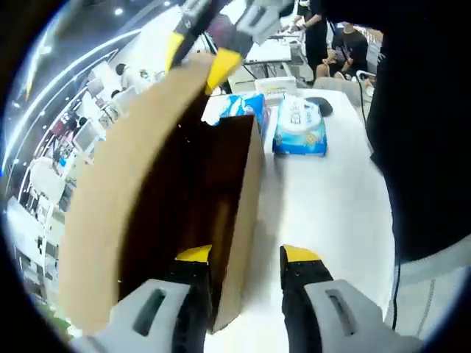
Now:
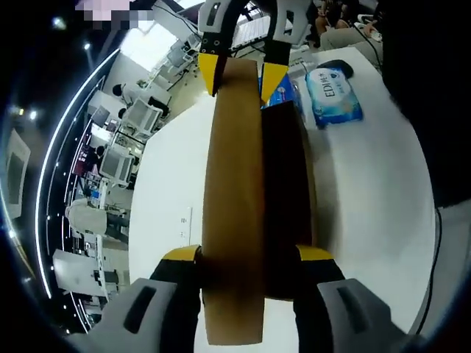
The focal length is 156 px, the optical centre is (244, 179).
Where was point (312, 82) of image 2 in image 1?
[282, 108]
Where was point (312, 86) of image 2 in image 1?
[281, 111]
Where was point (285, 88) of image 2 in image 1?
[255, 109]
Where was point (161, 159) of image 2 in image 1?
hidden
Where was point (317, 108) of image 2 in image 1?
[278, 133]
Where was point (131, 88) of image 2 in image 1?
[132, 73]
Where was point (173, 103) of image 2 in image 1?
hidden
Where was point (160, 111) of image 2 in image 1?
hidden
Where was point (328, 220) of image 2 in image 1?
[257, 252]
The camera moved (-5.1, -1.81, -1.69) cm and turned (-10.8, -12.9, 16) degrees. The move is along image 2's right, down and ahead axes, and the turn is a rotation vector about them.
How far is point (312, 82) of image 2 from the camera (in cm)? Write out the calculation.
Same point in image 1: (282, 108)
Lens distortion: too large to triangulate
Depth ≈ 24.6 cm
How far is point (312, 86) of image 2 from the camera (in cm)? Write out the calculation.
Same point in image 1: (281, 111)
Lens distortion: too large to triangulate
Depth ≈ 24.7 cm
